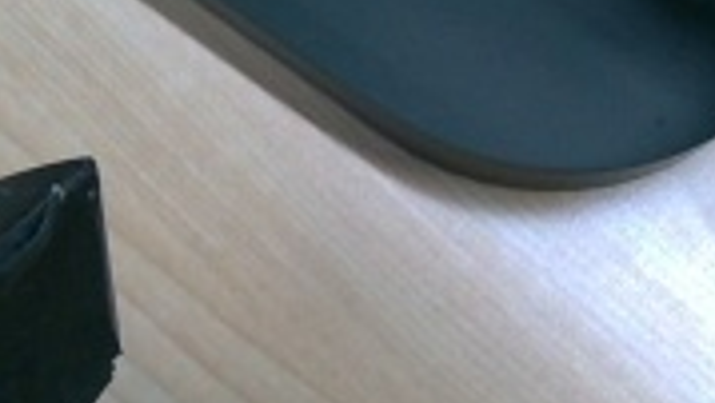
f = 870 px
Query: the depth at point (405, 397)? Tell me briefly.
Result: Along the camera's viewing axis, point (405, 397) is 22.0 cm out.
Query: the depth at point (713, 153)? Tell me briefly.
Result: Along the camera's viewing axis, point (713, 153) is 22.2 cm out.
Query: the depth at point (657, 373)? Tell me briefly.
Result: Along the camera's viewing axis, point (657, 373) is 21.4 cm out.
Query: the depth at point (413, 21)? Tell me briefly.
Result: Along the camera's viewing axis, point (413, 21) is 23.6 cm out.
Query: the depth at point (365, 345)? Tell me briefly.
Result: Along the camera's viewing axis, point (365, 345) is 22.3 cm out.
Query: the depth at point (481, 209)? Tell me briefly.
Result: Along the camera's viewing axis, point (481, 209) is 22.6 cm out.
